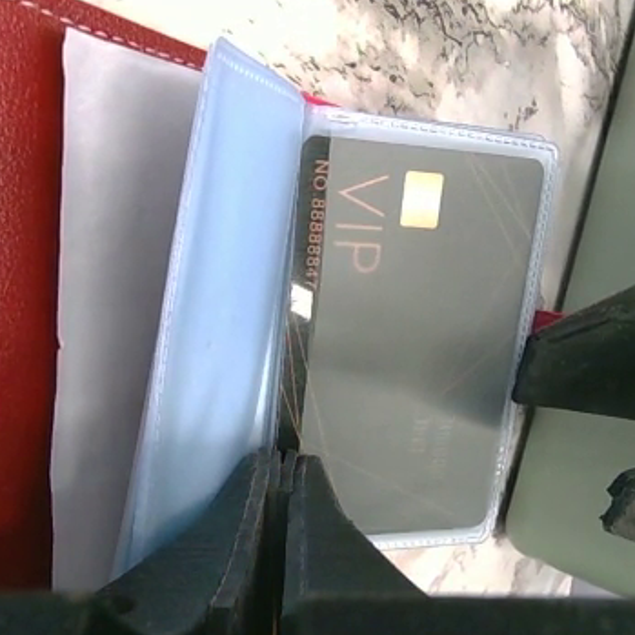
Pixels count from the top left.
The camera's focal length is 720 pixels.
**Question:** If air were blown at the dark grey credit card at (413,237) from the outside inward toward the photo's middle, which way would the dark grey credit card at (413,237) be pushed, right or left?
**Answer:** left

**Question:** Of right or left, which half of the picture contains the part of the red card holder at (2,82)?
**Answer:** left

